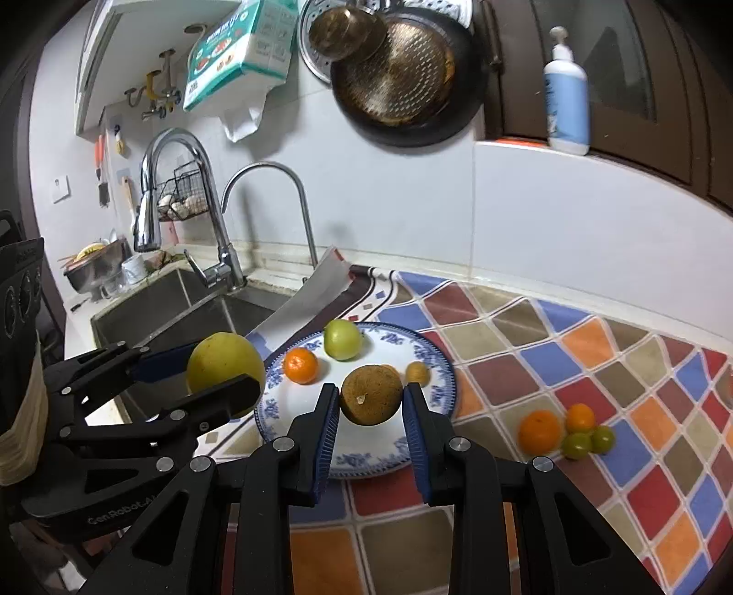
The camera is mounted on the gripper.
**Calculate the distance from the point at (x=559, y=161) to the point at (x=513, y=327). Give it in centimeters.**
23.8 centimeters

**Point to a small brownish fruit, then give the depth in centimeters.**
(x=418, y=372), 28.9 centimeters

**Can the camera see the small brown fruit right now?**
Yes

